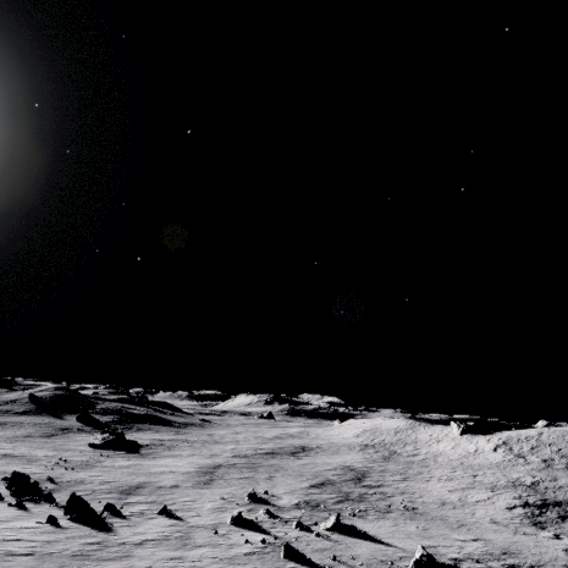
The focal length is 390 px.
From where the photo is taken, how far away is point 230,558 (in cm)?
2015

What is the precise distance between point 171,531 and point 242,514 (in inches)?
280

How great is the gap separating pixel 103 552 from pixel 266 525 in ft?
39.2

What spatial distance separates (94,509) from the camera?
25.6 m

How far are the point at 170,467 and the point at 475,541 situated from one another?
3367cm

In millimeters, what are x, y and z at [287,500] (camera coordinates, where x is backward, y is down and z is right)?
(-35612, 19238, 14)

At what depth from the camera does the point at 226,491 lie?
37.2 metres

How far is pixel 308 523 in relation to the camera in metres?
28.7

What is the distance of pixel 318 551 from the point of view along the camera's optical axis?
2305cm

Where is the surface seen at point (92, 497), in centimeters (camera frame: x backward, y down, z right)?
(-3060, 1718, -1554)

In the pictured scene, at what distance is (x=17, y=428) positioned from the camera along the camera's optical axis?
73.6 meters

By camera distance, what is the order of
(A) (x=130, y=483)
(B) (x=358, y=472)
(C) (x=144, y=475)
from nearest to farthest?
(A) (x=130, y=483) → (C) (x=144, y=475) → (B) (x=358, y=472)

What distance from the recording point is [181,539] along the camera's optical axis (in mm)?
22368

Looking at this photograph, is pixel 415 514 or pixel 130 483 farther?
pixel 130 483

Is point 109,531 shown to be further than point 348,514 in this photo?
No

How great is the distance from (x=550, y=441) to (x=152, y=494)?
66.3 m

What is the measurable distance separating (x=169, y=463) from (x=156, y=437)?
30731mm

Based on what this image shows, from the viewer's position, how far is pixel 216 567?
61.3 feet

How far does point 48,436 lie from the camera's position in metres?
67.5

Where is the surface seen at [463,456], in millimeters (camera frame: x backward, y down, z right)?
(-67758, 28071, 28495)

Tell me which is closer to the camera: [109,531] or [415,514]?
[109,531]

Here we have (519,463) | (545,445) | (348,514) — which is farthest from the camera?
(545,445)

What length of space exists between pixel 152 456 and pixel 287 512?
33.2 meters
